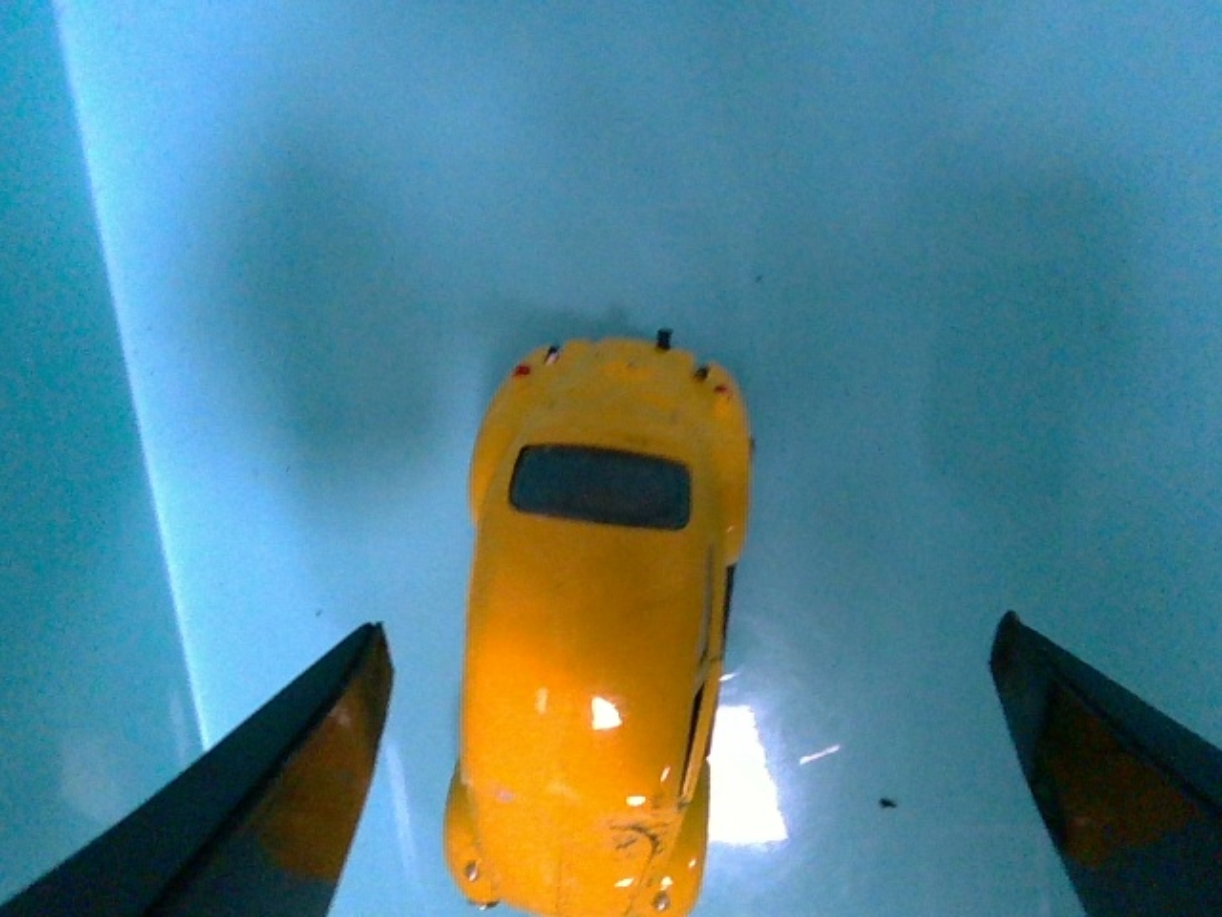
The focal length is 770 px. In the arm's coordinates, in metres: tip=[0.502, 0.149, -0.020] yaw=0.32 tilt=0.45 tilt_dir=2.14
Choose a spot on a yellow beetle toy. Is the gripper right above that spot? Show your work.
Yellow beetle toy: at (602, 612)
Spot straight below the gripper: (677, 630)
Error right in the picture ≈ -0.009 m
Error up in the picture ≈ 0.004 m
Picture right, in the arm's axes = (cos(yaw), sin(yaw)) = (cos(0.32), sin(0.32)) = (0.949, 0.315)
Picture up, in the arm's axes = (-sin(yaw), cos(yaw)) = (-0.315, 0.949)
Move = error right × picture right + error up × picture up = -0.009 × (0.949, 0.315) + 0.004 × (-0.315, 0.949) = (-0.010, 0.001) m
New position = tip + move = (0.502, 0.149) + (-0.010, 0.001) = (0.492, 0.150) m
Distance to move = √((-0.010)² + 0.001²) = 0.010 m
Lined up (within 0.02 m)? 0.010 < 0.02, so yes
